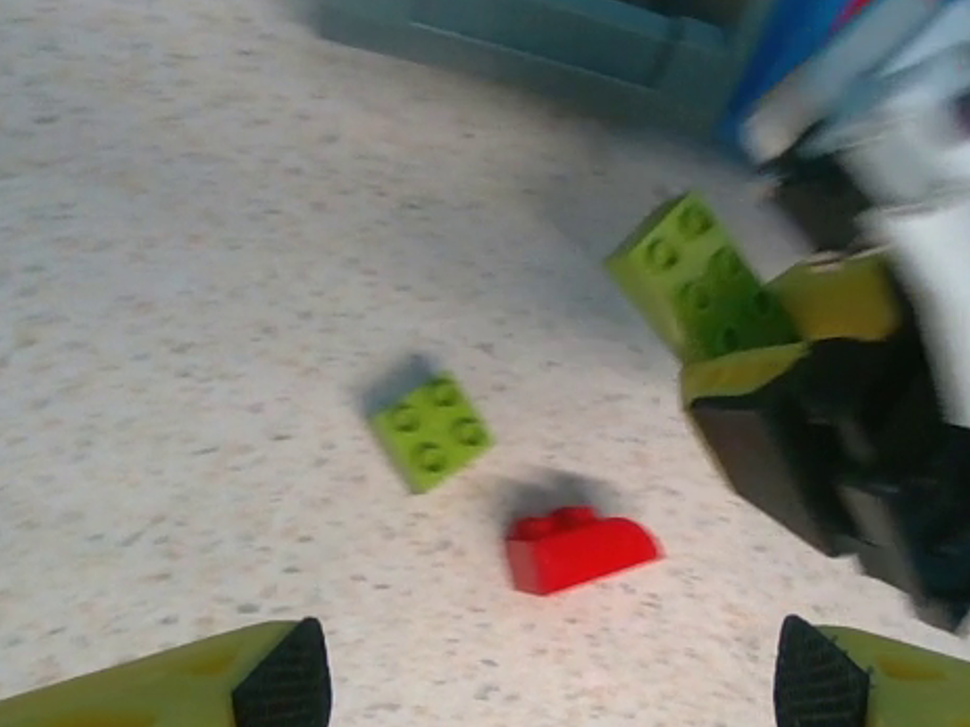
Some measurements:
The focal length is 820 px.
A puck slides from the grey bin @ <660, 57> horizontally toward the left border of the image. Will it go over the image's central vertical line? Yes.
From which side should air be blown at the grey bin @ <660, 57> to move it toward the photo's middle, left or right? Right.
